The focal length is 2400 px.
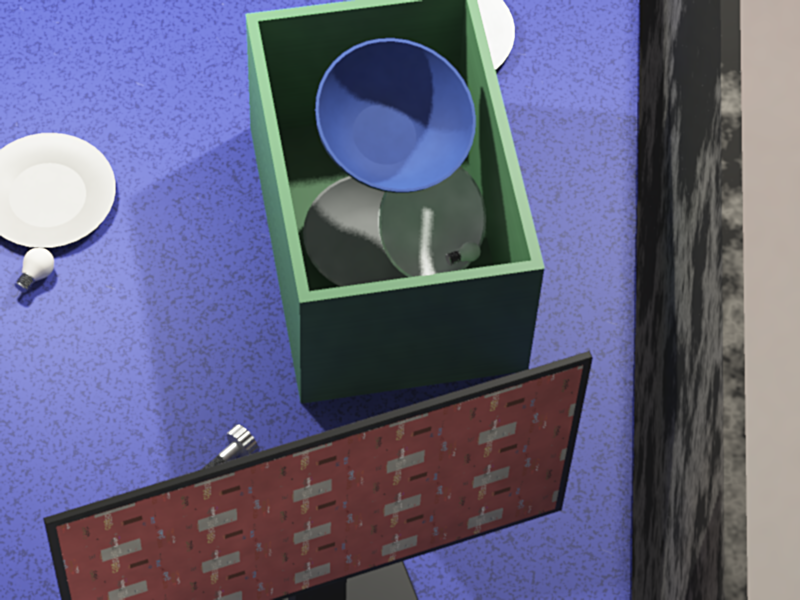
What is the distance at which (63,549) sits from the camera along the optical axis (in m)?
2.126

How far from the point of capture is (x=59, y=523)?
2.082 meters

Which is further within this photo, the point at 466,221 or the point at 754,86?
the point at 754,86

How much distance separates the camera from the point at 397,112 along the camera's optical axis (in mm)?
2684

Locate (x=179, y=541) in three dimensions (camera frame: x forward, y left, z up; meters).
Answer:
(2.195, 0.202, -0.221)

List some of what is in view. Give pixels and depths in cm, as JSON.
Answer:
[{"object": "bolt", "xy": [236, 446], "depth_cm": 260.9}]

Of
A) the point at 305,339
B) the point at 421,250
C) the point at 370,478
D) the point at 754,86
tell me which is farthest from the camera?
the point at 754,86

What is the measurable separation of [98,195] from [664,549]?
77.6cm

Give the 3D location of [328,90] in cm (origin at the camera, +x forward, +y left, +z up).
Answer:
(263.5, 7.9, 23.1)

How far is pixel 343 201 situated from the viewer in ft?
9.142

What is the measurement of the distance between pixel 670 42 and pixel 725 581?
982 millimetres

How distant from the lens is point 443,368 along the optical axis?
8.724 feet

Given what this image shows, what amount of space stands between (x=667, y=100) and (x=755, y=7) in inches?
52.58

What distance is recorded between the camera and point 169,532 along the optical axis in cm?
217.2

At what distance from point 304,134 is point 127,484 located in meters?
0.501

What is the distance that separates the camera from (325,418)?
2.661 m

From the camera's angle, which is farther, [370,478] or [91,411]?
[91,411]

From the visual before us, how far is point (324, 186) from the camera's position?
2816mm
